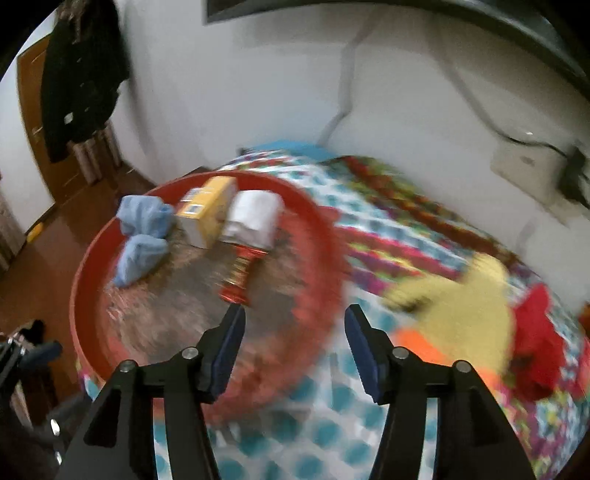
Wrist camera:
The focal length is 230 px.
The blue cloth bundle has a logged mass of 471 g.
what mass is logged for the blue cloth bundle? 471 g
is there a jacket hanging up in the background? yes, a dark one
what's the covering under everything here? a multicolored patterned cloth with dots
Please give distance of the red snack packet @ x=242, y=271 from the white roll @ x=254, y=218. 5.8 cm
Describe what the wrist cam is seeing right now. A round red tray with a worn middle holds a folded blue cloth bundle, a small yellow and white box, a white item and a red wrapper. It rests on a colorful patterned cloth, with a yellow plush-like toy off to the right. Black gripper fingers show at the bottom, and a dark jacket hangs near a wooden door at the back left.
